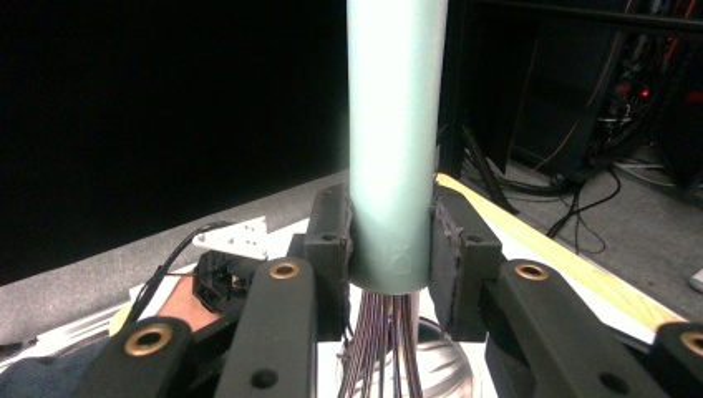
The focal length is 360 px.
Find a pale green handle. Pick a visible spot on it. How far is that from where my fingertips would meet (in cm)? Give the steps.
Where the fingertips would meet: pixel (379, 219), depth ≈ 11.2 cm
Pale green handle: pixel (397, 27), depth ≈ 8.1 cm
Ahead = object depth - fingertip depth = 8.1 - 11.2 = -3.1 cm
Right of the fingertips ≈ 0.2 cm
Down from the fingertips ≈ -4.5 cm
Straight-line distance = sqrt(ahead^2 + right^2 + down^2) = sqrt((-3.1)^2 + 0.2^2 + (-4.5)^2) = 5.5 cm
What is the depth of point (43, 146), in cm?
101.8
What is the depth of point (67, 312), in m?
1.25
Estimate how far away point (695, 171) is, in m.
1.33
